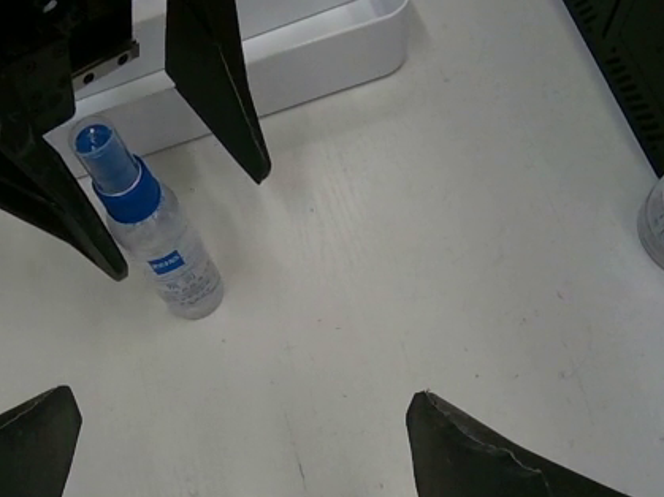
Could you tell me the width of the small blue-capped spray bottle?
1.2 inches.
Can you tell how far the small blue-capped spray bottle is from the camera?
9.9 inches.
